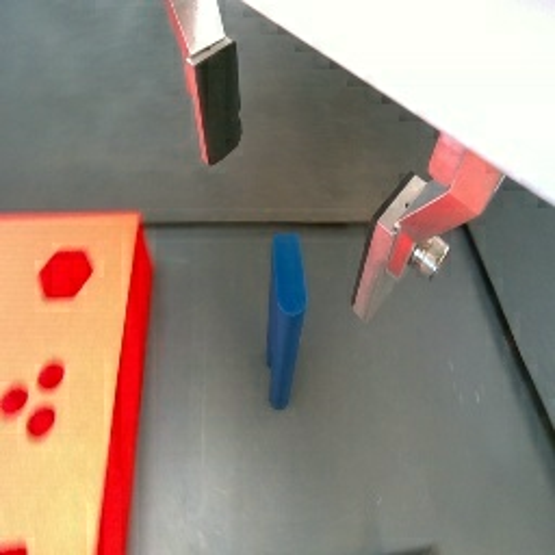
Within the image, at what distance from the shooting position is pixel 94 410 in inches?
7.38

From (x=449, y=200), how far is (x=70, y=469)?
0.196 meters

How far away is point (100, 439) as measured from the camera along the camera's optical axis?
18.1 centimetres

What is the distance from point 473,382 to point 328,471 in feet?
0.427

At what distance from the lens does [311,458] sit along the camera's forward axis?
23.1 centimetres

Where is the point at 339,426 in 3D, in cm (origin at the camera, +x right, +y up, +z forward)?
(4.9, -8.0, 24.2)

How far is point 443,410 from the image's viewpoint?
251 millimetres

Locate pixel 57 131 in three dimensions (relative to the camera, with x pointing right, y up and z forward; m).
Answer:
(-0.184, 0.094, 0.288)

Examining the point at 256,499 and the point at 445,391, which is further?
the point at 445,391

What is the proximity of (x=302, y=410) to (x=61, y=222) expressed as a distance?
0.672ft

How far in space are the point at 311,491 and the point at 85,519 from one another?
0.432 ft

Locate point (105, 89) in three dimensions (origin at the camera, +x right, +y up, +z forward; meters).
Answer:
(-0.141, 0.120, 0.285)

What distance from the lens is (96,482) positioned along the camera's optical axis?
0.172 meters

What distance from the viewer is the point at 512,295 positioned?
0.281m

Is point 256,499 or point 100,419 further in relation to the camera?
point 256,499

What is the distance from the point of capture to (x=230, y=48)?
125 millimetres

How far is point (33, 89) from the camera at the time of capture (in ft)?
0.921

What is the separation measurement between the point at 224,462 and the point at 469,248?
269 mm

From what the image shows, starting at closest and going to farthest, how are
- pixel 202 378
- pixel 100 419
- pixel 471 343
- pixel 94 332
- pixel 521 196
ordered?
pixel 100 419, pixel 94 332, pixel 202 378, pixel 471 343, pixel 521 196

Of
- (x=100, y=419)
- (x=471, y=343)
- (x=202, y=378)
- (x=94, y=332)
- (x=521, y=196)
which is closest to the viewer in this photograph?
(x=100, y=419)

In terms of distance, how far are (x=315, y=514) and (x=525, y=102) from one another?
0.683ft

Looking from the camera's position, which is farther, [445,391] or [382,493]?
[445,391]

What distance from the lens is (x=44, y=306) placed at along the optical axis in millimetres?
215
